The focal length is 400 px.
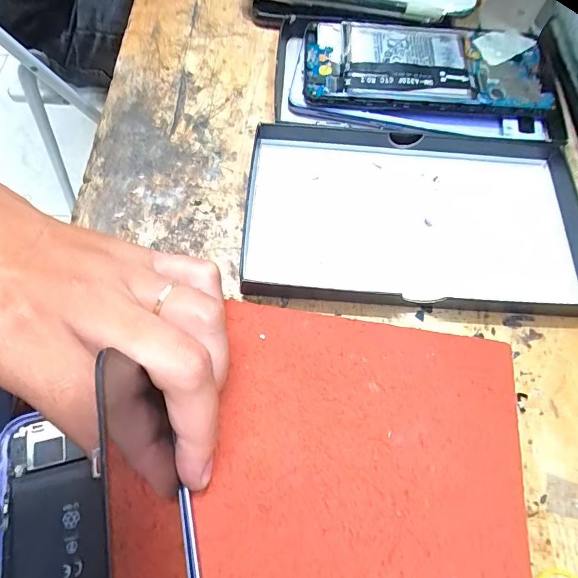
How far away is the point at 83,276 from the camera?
15.3 centimetres

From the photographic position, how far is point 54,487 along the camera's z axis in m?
0.159

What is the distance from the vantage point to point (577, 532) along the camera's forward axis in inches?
6.55

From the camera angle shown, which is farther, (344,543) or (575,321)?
(575,321)

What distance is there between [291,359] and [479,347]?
0.091 meters

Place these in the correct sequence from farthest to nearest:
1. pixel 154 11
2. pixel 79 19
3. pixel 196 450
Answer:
pixel 79 19
pixel 154 11
pixel 196 450

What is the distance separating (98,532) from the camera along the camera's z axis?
0.500 feet

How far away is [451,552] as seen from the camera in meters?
0.159

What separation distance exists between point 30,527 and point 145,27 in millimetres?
304

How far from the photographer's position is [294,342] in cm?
19.2

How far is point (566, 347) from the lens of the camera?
0.654 ft

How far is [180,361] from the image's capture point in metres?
0.143

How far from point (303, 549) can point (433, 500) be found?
0.186 feet

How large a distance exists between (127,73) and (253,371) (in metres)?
0.218

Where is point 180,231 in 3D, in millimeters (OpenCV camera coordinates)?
(-59, -32, 221)

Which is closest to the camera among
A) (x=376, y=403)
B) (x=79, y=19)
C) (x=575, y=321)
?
(x=376, y=403)

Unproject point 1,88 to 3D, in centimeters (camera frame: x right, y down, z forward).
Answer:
(-89.6, -62.5, 125.3)

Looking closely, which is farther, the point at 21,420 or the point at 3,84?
the point at 3,84

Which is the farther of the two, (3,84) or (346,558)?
(3,84)

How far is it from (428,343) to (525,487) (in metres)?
0.072

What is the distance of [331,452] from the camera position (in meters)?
0.173

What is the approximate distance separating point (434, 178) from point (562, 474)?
0.160 metres

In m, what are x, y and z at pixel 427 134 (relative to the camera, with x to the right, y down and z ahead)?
(0.082, -0.092, 0.238)
